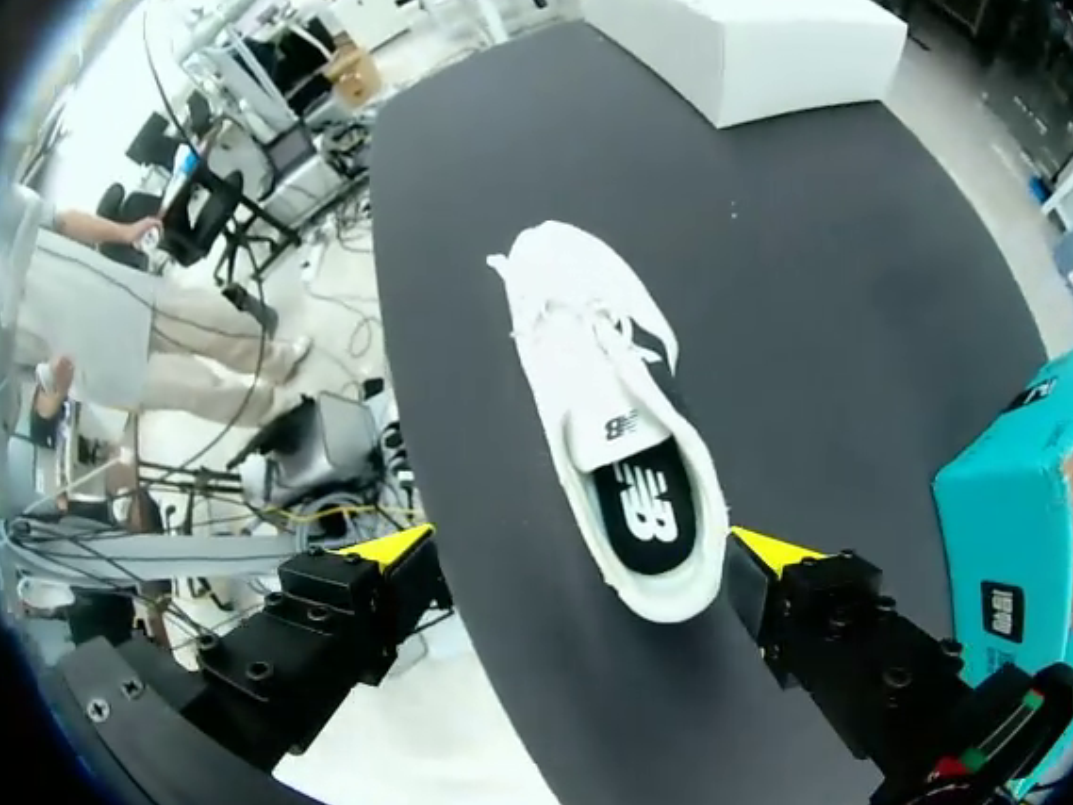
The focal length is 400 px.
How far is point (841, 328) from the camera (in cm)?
28.3
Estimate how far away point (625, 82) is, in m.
0.388
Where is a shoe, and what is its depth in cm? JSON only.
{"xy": [594, 340], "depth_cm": 22.1}
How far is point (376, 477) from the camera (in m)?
1.002
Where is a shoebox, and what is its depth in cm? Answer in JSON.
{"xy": [751, 70], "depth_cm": 26.8}
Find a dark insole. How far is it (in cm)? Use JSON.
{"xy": [645, 496], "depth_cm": 21.8}
